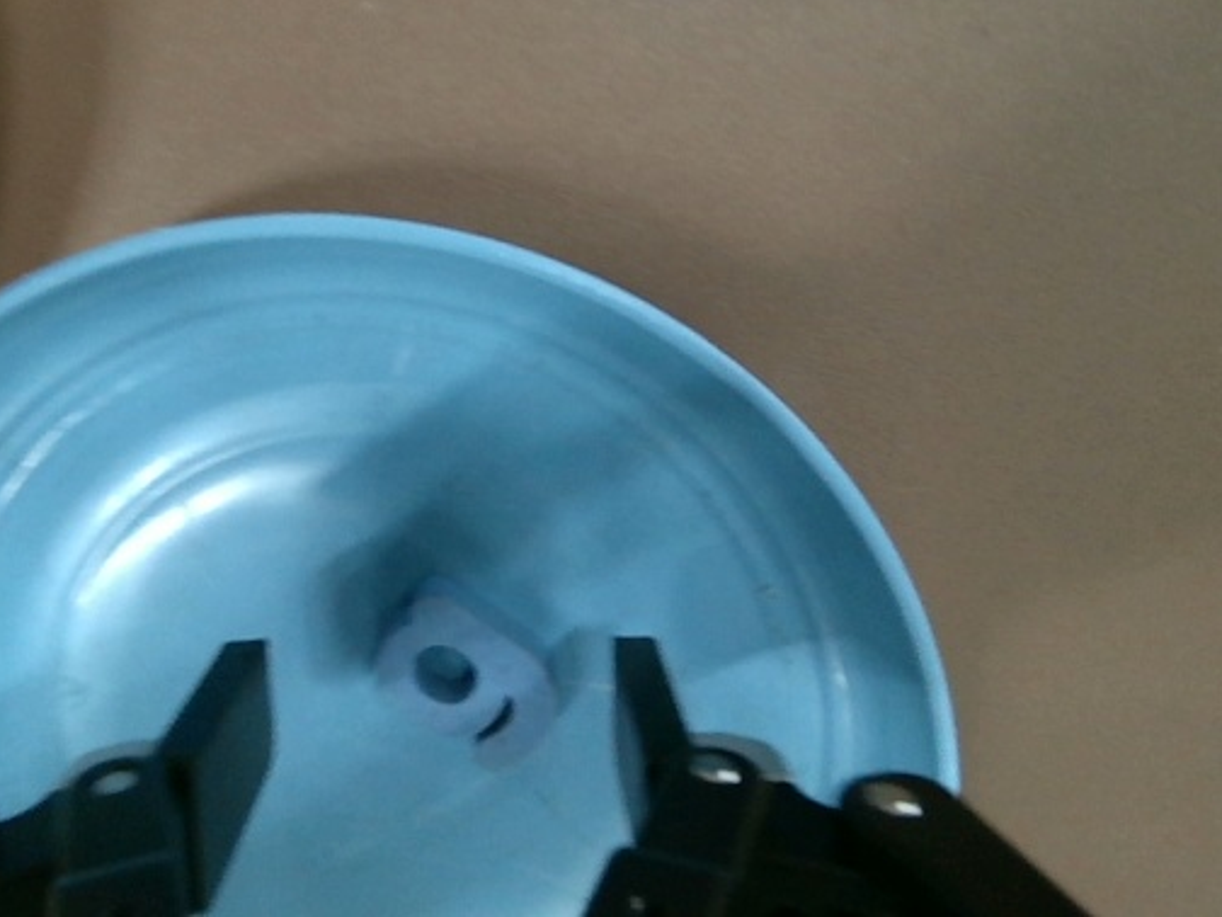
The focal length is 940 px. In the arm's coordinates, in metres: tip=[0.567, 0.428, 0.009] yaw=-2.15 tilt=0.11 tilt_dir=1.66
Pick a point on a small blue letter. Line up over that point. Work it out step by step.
Small blue letter: pixel (459, 675)
Going straight down, the gripper lands at: (438, 680)
Error right in the image ≈ 0.004 m
Error up in the image ≈ -0.001 m
Image right, in the arm's axes = (cos(yaw), sin(yaw)) = (cos(-2.15), sin(-2.15)) = (-0.547, -0.837)
Image up, in the arm's axes = (-sin(yaw), cos(yaw)) = (0.837, -0.547)
Move = error right * image right + error up * image up = 0.004 * (-0.547, -0.837) + (-0.001) * (0.837, -0.547) = (-0.003, -0.003) m
Target = tip + move = (0.567, 0.428) + (-0.003, -0.003) = (0.564, 0.425) m
Distance to move = sqrt((-0.003)^2 + (-0.003)^2) = 0.004 m
Already lined up (within 0.02 m)? 0.004 < 0.02, so yes
